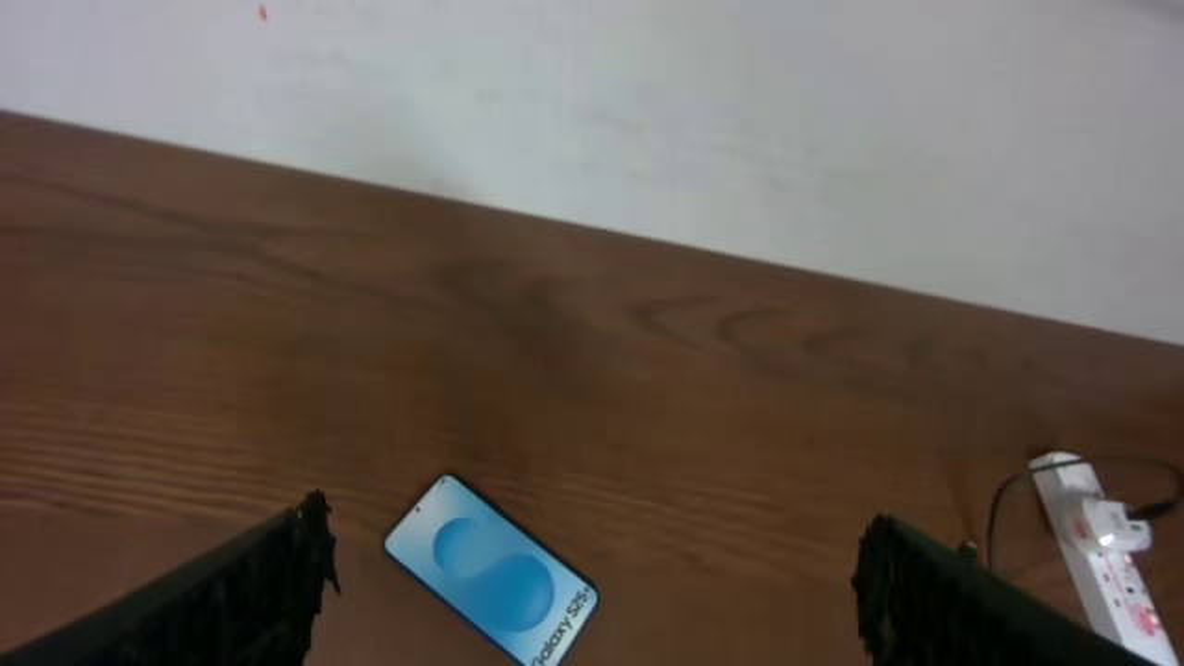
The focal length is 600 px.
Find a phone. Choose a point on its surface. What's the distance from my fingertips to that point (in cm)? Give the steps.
Where the fingertips would meet: at (590, 545), depth ≈ 9.5 cm
Phone: at (487, 567), depth ≈ 45.3 cm
Ahead = object depth − fingertip depth = 45.3 − 9.5 = 35.8 cm
Right of the fingertips ≈ -8.2 cm
Down from the fingertips ≈ 14.3 cm
Distance = √(ahead² + right² + down²) = √(35.8² + (-8.2)² + 14.3²) = 39.4 cm
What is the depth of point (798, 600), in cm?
50.7
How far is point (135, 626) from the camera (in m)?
0.059
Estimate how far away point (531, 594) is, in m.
0.451
